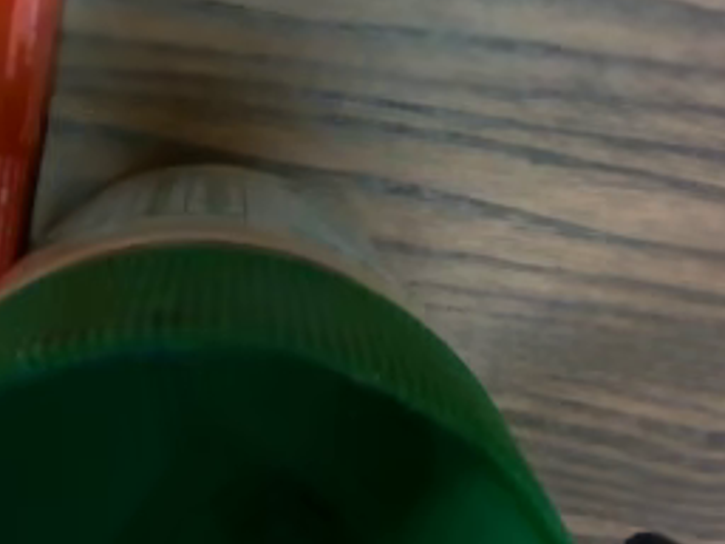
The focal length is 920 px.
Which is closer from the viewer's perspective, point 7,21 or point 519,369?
point 7,21

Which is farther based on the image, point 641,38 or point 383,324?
point 641,38

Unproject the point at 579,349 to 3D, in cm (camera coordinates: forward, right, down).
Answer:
(15.9, 3.4, 1.3)

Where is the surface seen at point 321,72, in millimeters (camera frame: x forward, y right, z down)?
(142, -7, -31)

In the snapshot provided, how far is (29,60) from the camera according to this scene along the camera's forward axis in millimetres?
129

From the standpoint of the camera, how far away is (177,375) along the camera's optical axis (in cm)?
6.5

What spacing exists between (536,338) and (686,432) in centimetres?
3.0

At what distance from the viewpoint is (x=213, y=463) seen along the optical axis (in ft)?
0.22

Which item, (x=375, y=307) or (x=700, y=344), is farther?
(x=700, y=344)

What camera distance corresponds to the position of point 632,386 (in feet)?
0.53

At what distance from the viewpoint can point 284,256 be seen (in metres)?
0.08

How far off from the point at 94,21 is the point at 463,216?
6.6 centimetres

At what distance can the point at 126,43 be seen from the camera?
0.14 metres

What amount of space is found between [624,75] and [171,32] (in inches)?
2.75

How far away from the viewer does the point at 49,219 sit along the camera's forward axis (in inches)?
5.57

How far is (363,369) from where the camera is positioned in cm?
6.7

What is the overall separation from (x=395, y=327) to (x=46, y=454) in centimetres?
3.1
